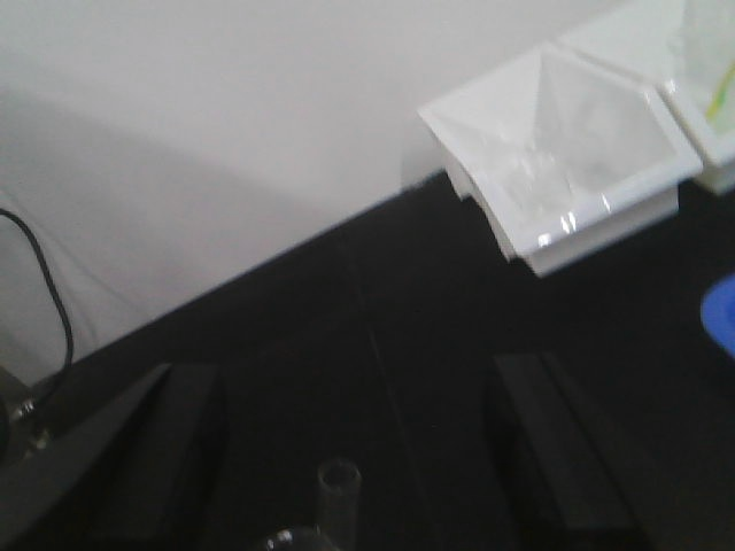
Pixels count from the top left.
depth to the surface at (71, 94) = 606mm
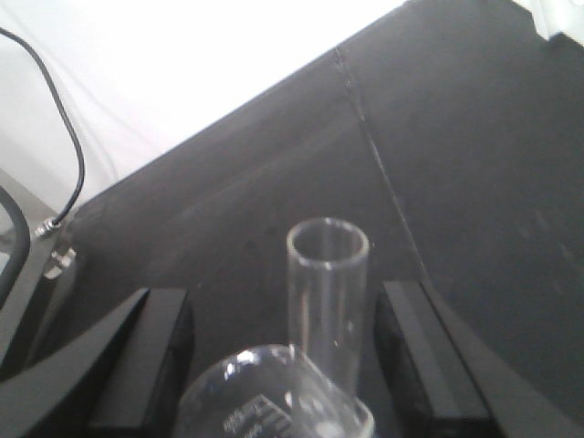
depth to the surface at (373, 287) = 291mm
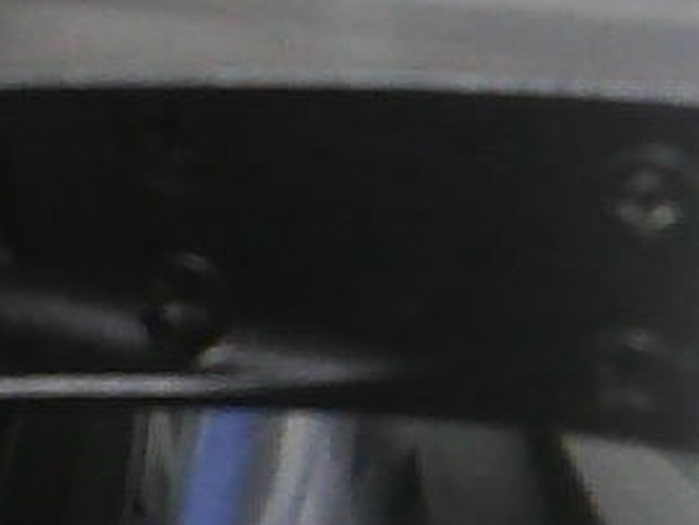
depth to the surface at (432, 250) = 64mm
